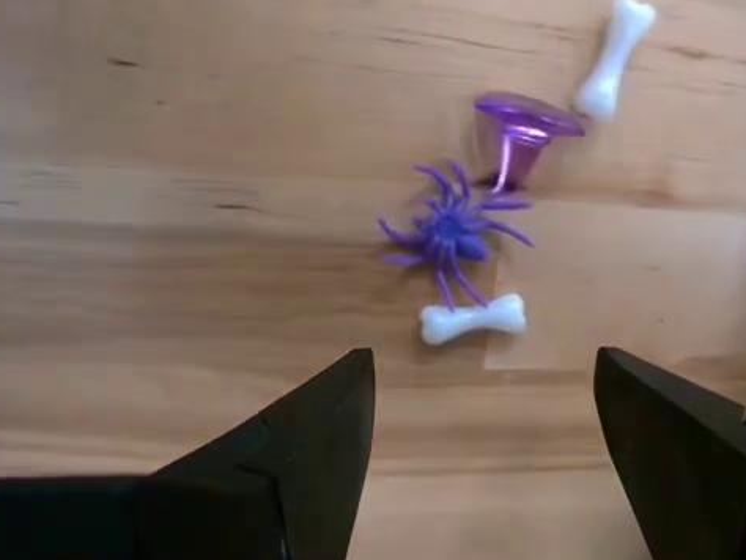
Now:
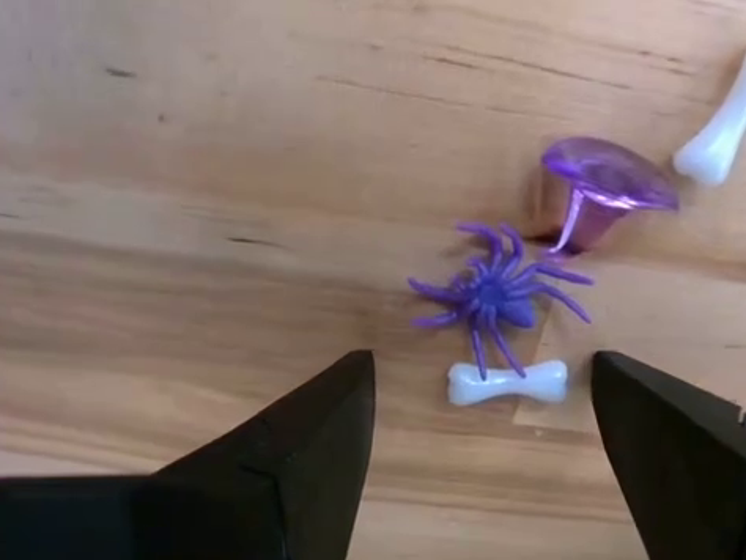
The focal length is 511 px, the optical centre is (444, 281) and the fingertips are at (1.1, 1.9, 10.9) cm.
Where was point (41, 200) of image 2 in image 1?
[42, 185]
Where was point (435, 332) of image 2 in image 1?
[405, 281]
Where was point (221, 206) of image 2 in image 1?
[209, 177]
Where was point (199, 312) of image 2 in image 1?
[192, 285]
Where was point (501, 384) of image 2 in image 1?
[469, 319]
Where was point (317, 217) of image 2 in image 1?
[294, 179]
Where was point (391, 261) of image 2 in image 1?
[361, 213]
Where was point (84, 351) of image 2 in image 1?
[80, 340]
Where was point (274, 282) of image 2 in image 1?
[259, 245]
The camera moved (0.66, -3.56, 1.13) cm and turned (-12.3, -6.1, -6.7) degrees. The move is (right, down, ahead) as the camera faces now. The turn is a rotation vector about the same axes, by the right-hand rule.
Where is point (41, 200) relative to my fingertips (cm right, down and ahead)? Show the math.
In image 1: (42, 185)
Lens distortion: small
With the camera's turn undone = (42, 185) rotated by (12.3, 6.1, 6.7) degrees = (118, 32)
Disparity in y = 32 − 200 = -168 px
Pixels from centre = 32 − 281 = -249 px
Depth = (focal length × move down − pixels from centre × move ahead) / disparity = (511 × (-3.56) − (-249) × 1.13) / (-168) = (-1819.16 − (-281.37)) / (-168) = -1537.79 / (-168) = 9.2 cm
Right of the camera = (x − centre x) × depth / focal length = (41 − 444) × 9.2 / 511 = -7.3 cm
Down from the camera = (y − centre y) × depth / focal length = (200 − 281) × 9.2 / 511 = -1.5 cm
From the fingertips = (right, down, depth) − fingertips = (-7.3, -1.5, 9.2) − (1.1, 1.9, 10.9) = (-8.4, -3.4, -1.7) cm
Is that point where the fingertips would close? no
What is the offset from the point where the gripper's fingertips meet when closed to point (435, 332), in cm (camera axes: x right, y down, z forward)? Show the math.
In image 1: (405, 281)
Lens distortion: small
With the camera's turn undone = (405, 281) rotated by (12.3, 6.1, 6.7) degrees = (466, 168)
Disparity in y = 168 − 332 = -164 px
Pixels from centre = 168 − 281 = -113 px
Depth = (focal length × move down − pixels from centre × move ahead) / disparity = (511 × (-3.56) − (-113) × 1.13) / (-164) = (-1819.16 − (-127.69)) / (-164) = -1691.47 / (-164) = 10.3 cm
Right of the camera = (x − centre x) × depth / focal length = (435 − 444) × 10.3 / 511 = -0.2 cm
Down from the camera = (y − centre y) × depth / focal length = (332 − 281) × 10.3 / 511 = 1.0 cm
From the fingertips = (right, down, depth) − fingertips = (-0.2, 1.0, 10.3) − (1.1, 1.9, 10.9) = (-1.3, -0.9, -0.6) cm
Is that point where the fingertips would close? yes
